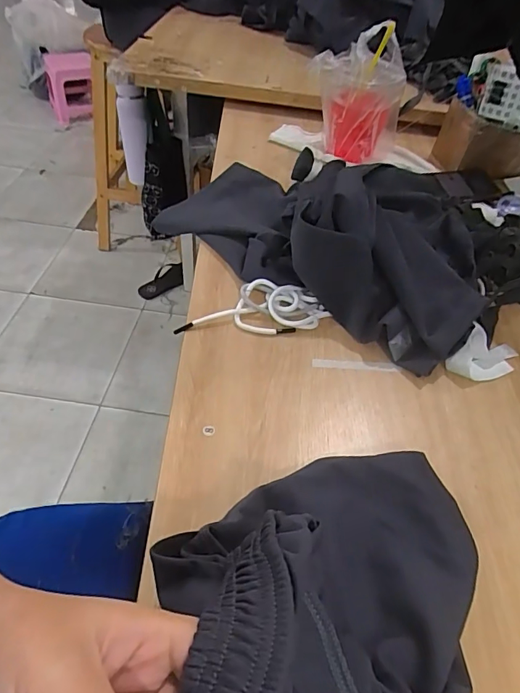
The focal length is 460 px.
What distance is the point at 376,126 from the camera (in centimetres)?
75.2

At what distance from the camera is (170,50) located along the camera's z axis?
99.1cm

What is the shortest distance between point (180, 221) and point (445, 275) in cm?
36.6

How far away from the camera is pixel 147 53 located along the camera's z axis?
965mm

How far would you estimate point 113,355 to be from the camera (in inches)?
57.40

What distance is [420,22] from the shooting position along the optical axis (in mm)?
998

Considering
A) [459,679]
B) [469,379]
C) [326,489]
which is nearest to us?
[459,679]

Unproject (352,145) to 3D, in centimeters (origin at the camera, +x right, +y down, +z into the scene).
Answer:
(15.7, -34.0, 77.0)

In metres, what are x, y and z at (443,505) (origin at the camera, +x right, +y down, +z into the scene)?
(0.147, 0.128, 0.367)

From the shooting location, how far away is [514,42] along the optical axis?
2.013ft

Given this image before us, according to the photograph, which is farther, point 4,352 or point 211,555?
point 4,352

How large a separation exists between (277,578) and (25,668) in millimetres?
111

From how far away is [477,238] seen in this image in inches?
22.97

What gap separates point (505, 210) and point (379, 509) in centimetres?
56.0

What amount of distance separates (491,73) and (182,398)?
705 mm

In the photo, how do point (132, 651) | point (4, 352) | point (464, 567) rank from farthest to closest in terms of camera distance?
point (4, 352) → point (464, 567) → point (132, 651)

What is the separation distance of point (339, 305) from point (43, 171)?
6.959ft

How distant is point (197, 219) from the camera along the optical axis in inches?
26.04

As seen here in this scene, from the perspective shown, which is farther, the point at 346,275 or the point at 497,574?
the point at 346,275

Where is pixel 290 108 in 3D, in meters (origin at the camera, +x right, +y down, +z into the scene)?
(0.060, -0.474, 0.906)

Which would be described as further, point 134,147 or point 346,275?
point 134,147

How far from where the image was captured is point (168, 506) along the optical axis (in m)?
0.38

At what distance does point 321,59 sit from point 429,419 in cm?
58.3
